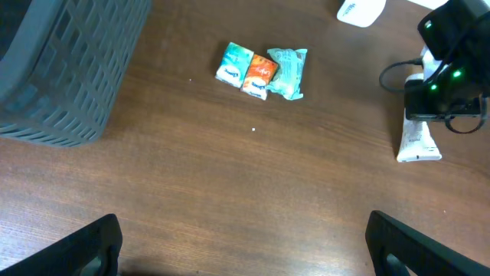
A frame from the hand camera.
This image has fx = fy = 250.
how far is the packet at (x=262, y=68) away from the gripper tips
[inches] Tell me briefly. About 16.1 inches.
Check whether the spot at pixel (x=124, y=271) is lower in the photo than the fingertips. Yes.
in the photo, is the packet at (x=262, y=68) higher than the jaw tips Yes.
